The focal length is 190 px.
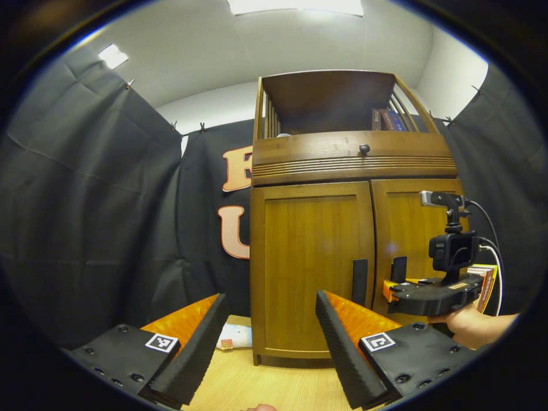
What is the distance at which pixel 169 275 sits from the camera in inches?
32.91

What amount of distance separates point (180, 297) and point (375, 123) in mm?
1340

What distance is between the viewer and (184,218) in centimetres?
100.3

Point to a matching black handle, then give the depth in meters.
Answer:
(359,282), 0.329 meters

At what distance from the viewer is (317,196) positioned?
1.388ft

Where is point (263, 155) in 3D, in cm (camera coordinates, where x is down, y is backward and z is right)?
(-15.1, -49.0, -2.8)

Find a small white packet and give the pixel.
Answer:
[236,337]

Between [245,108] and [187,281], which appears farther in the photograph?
[245,108]

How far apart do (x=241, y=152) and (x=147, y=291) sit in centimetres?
104.3

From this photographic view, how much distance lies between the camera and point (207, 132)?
1230 mm

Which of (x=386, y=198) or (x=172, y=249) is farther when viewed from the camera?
(x=172, y=249)

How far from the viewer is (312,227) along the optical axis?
1.353ft

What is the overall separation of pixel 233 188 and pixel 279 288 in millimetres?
772

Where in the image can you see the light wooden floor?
(273, 387)

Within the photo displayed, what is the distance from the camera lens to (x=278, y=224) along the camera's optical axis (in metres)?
0.432

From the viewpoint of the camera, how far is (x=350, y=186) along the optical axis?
0.408m

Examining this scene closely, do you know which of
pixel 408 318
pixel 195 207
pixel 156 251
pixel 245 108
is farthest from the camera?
pixel 245 108

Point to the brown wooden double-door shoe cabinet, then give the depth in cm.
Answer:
(353,230), 38.8 cm

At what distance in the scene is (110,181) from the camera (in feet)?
2.054

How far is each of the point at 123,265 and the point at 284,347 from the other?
0.777 metres

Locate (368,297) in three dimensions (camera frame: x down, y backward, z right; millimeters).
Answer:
(233, -344, 216)
